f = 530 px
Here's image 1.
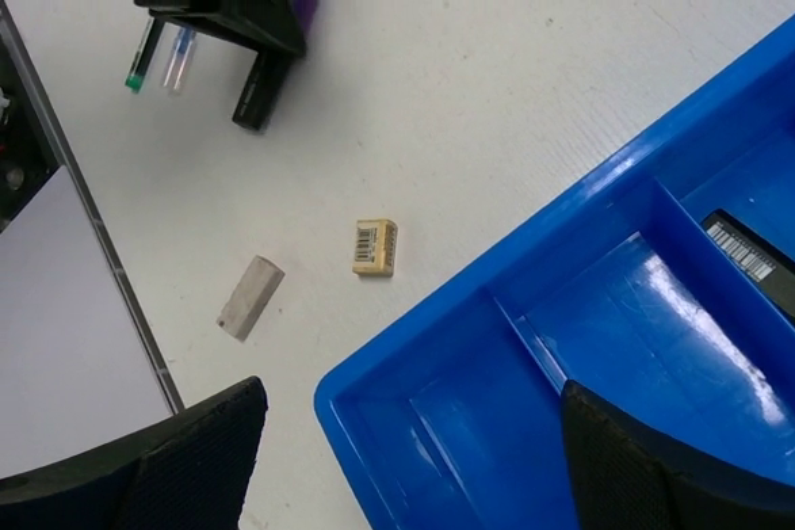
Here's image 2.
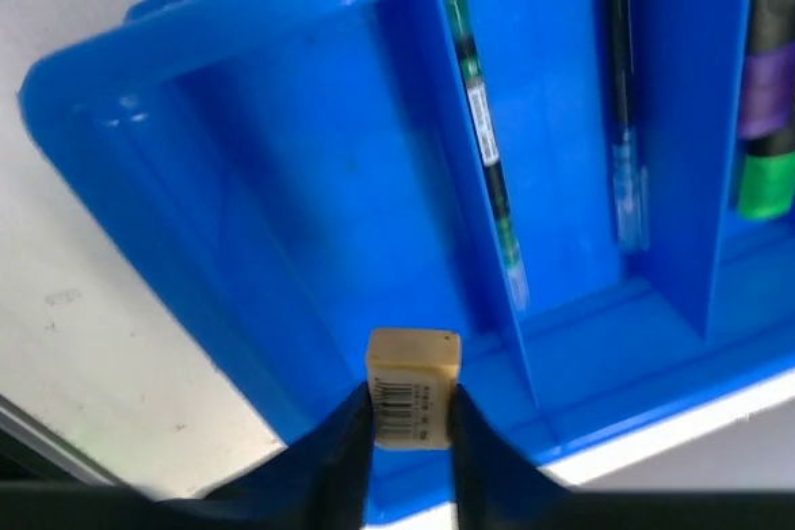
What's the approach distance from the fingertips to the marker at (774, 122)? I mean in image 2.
4.7 in.
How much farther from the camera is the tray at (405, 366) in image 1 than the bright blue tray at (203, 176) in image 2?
3.2 in.
